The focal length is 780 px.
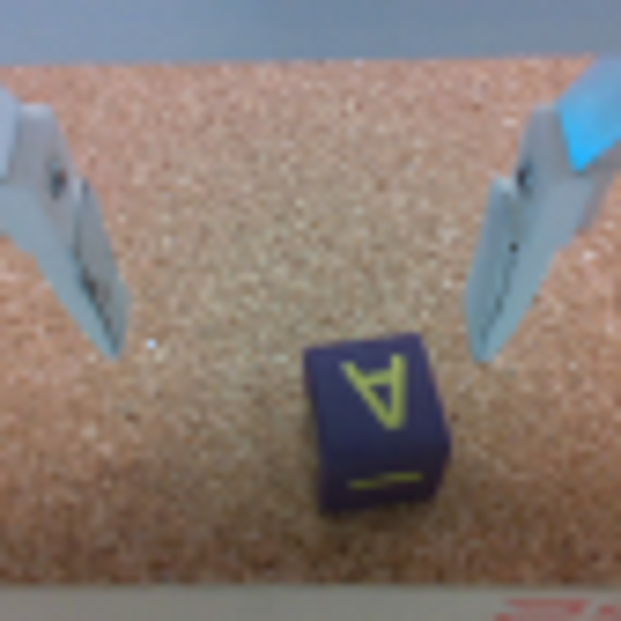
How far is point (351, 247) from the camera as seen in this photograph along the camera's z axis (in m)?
0.280

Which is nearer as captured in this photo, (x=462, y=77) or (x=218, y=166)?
(x=218, y=166)

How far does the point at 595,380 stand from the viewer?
0.815ft

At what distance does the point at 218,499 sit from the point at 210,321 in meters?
0.063

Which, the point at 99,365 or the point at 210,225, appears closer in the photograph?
the point at 99,365

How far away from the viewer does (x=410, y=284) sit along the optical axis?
0.270m

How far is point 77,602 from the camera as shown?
0.696 feet

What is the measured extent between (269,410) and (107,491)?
0.053 m

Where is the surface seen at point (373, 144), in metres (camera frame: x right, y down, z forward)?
(0.022, -0.067, 0.312)

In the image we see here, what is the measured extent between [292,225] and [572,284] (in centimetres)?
10.2

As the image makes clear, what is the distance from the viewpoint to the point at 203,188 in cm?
29.7

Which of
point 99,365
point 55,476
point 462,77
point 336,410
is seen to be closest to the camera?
point 336,410

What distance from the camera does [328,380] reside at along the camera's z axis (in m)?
0.207

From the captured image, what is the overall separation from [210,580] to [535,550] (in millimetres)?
89

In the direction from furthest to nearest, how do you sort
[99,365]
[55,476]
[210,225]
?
[210,225] → [99,365] → [55,476]

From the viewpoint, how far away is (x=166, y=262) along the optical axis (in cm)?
27.6

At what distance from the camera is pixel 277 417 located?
0.240 m

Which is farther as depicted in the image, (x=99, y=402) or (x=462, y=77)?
(x=462, y=77)

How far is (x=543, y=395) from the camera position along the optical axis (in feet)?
0.803

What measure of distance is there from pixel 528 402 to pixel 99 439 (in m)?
0.132

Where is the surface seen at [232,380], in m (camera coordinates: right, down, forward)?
(-0.027, 0.022, 0.247)

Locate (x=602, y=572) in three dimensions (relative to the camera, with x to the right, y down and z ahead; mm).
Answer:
(77, 71, 213)

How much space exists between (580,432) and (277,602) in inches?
4.06
